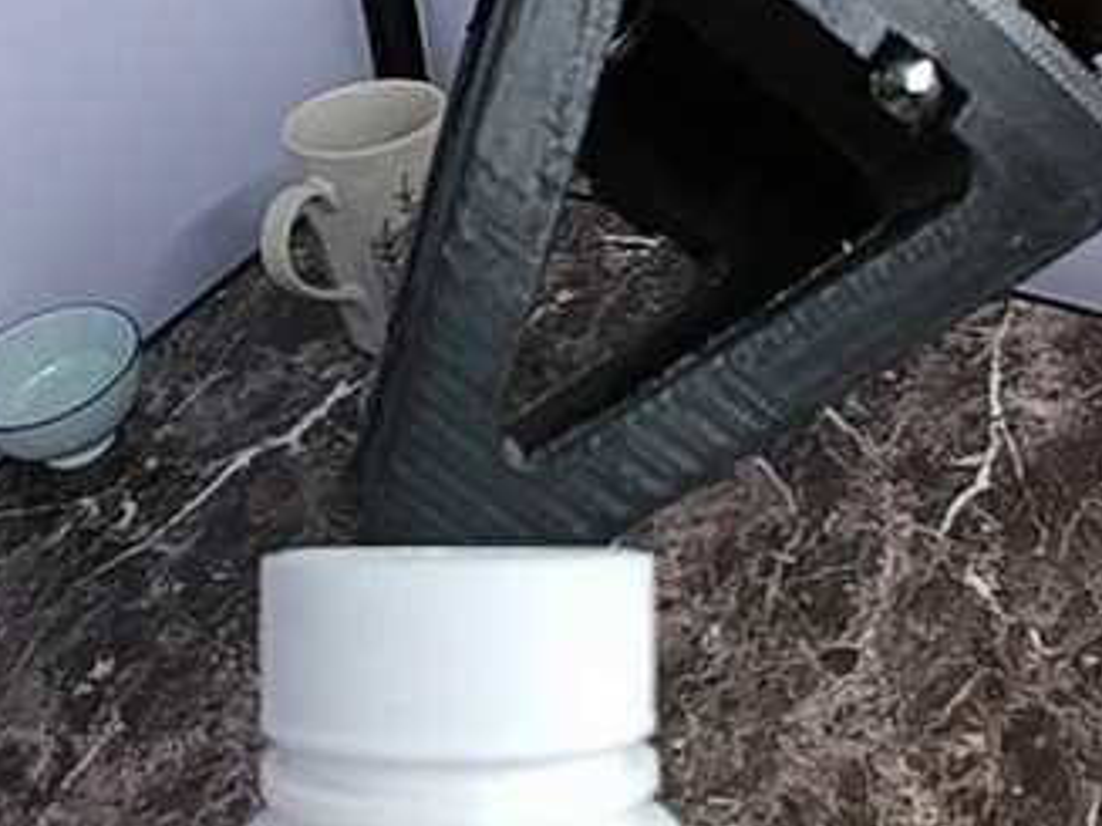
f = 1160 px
Q1. In the picture, is moving to the small bowl at (48, 386) from the centre a move away from or towards the left edge?
A. away from
B. towards
A1. B. towards

Q2. Suppose someone insists the white cap at (402, 655) is not farther from the camera than the cream mug. Are they right or wrong?
A. wrong
B. right
A2. B. right

Q3. If you rotated this photo by 180 degrees, would the white cap at (402, 655) be the higher of the two, compared with the cream mug?
A. no
B. yes
A3. B. yes

Q4. If pixels are streamed from the bottom row upward, does the white cap at (402, 655) arrive before the cream mug?
A. no
B. yes
A4. B. yes

Q5. Imagine walking toward the camera from a point far beyond both objects along its line of sight. Which would you reach second, the white cap at (402, 655) or the cream mug?
A. the white cap
B. the cream mug
A5. A. the white cap

